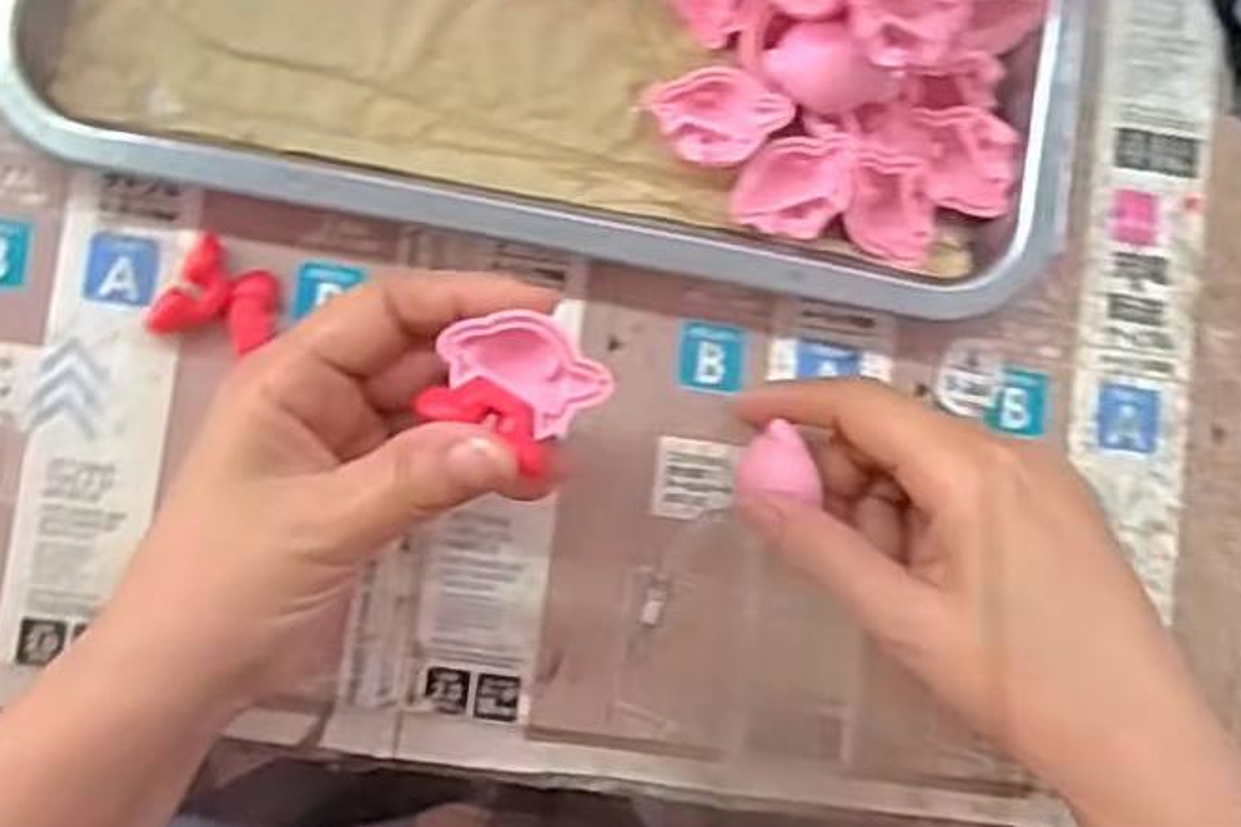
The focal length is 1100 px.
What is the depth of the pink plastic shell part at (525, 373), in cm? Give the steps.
Edge pixels: (451, 324), (599, 406)
Real size ≈ 3.9 cm
Size in the image = √((599 − 451)² + (406 − 324)²) = 169 px
Depth = focal length × real size ÷ size in the image = 1100 × 3.9 ÷ 169 = 25.4 cm
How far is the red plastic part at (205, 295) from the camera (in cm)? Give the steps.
Edge pixels: (177, 268), (276, 332)
Real size ≈ 3.4 cm
Size in the image = √((276 − 177)² + (332 − 268)²) = 118 px
Depth = focal length × real size ÷ size in the image = 1100 × 3.4 ÷ 118 = 31.7 cm
